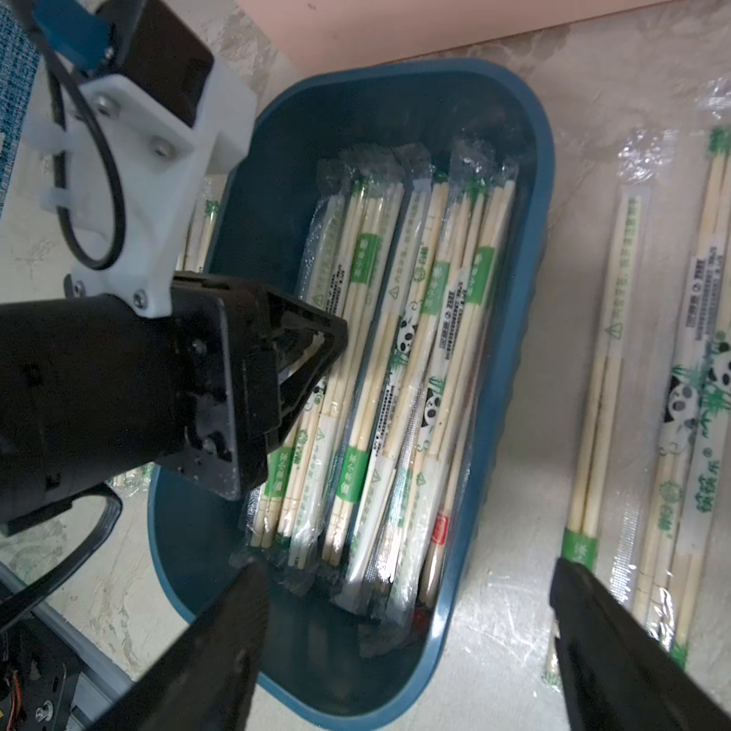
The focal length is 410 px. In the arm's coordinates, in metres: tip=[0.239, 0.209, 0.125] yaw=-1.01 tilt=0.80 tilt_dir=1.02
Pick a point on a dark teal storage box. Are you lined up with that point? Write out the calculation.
Dark teal storage box: at (425, 102)
Spot straight below the gripper: (470, 559)
Gap right in the image: about -0.017 m
Gap up in the image: about 0.177 m
Image right, in the arm's axes = (cos(yaw), sin(yaw)) = (cos(-1.01), sin(-1.01)) = (0.532, -0.847)
Image up, in the arm's axes = (-sin(yaw), cos(yaw)) = (0.847, 0.532)
Move = gap right * image right + gap up * image up = -0.017 * (0.532, -0.847) + 0.177 * (0.847, 0.532) = (0.141, 0.109) m
Goal = tip + move = (0.239, 0.209) + (0.141, 0.109) = (0.380, 0.318) m
Length of the move = sqrt(0.141^2 + 0.109^2) = 0.178 m
Lined up (within 0.02 m)? 0.178 >= 0.02, so no
